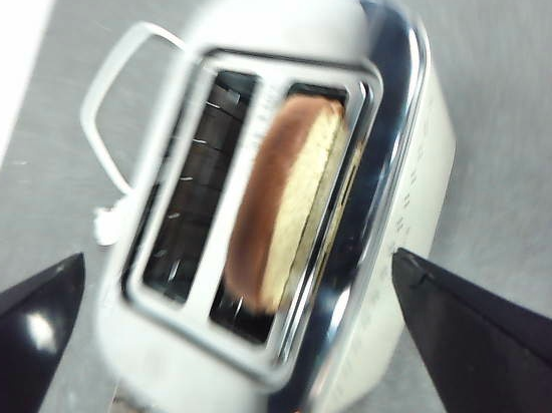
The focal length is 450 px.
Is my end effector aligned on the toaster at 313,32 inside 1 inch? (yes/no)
No
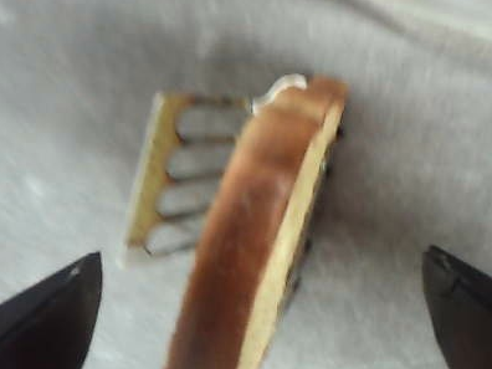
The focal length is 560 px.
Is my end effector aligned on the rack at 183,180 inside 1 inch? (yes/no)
No
